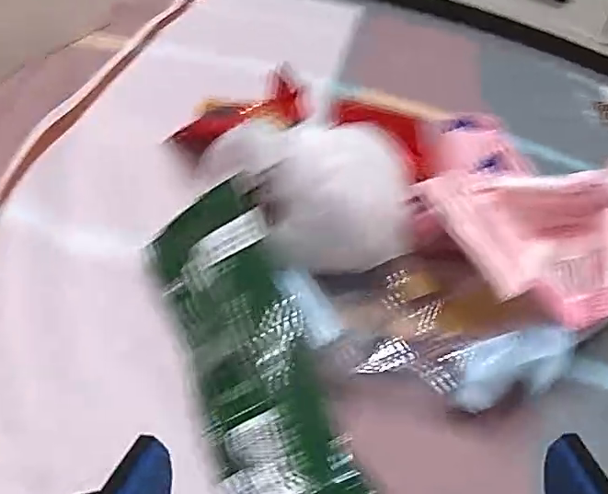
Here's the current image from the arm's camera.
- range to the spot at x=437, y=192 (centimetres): 22.7
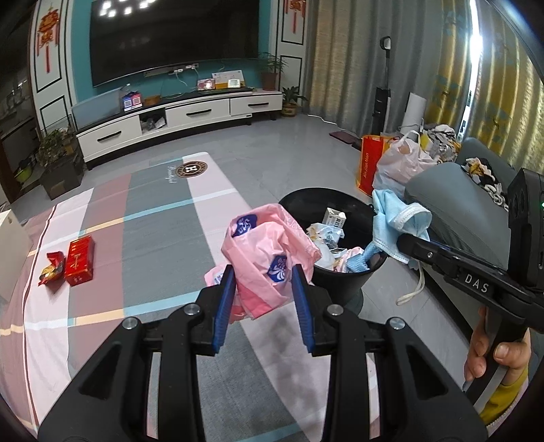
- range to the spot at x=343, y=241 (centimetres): 46.0
